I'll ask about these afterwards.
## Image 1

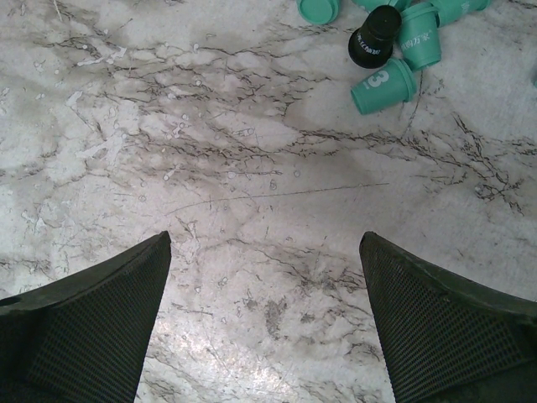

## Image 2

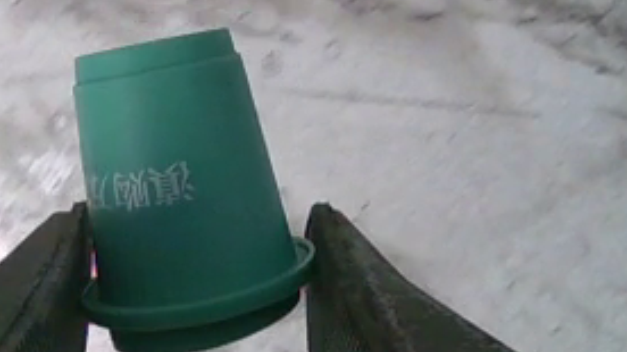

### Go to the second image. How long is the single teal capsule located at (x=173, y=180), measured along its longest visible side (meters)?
0.044 m

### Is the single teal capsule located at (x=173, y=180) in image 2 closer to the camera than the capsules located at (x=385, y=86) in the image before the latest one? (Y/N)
Y

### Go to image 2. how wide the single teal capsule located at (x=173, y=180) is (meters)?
0.027 m

